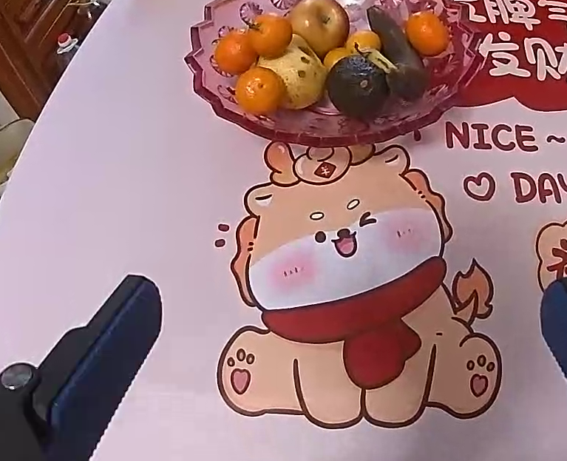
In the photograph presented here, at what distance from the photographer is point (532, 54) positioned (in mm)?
433

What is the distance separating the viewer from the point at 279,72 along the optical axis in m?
0.377

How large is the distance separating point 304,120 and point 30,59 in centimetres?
119.1

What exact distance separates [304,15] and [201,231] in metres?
0.228

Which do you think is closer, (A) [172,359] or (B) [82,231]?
(A) [172,359]

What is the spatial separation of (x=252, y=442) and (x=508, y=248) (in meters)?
0.249

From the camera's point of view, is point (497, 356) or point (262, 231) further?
point (262, 231)

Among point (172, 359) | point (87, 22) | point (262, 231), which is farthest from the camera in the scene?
point (87, 22)

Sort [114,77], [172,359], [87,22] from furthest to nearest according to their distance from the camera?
[87,22] → [114,77] → [172,359]

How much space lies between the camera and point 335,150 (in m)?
0.405

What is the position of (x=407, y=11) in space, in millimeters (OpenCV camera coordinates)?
(129, -230, 429)

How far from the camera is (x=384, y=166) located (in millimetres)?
392

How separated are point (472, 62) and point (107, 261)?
0.363m

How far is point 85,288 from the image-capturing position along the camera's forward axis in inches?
14.78

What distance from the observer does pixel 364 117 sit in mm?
384

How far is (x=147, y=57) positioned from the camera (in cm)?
50.1

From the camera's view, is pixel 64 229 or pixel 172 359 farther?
pixel 64 229

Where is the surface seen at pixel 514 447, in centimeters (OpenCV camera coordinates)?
(15.7, 16.5, 27.3)

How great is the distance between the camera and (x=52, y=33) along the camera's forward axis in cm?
131.0

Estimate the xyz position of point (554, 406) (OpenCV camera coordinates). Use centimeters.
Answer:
(19.2, 14.1, 27.9)

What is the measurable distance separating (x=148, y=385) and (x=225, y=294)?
98 millimetres

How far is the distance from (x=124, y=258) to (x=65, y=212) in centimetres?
9.0

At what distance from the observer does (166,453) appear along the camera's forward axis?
307 mm
